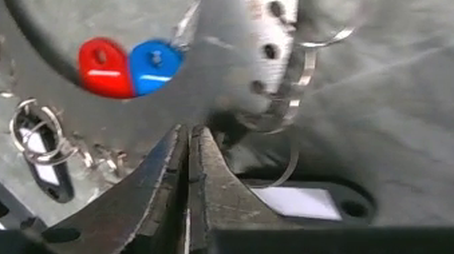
Query: Between saying the blue key at (153, 62) is on the photo's right and saying it is on the photo's left, which is accurate, the first or the second?
Result: The second
Query: Would turning the camera left reduce the error in centring the red-tagged key at (103, 62)?
Result: Yes
Query: Pushing the blue key at (153, 62) leftward: does that bring it nearer the image centre?
Result: No
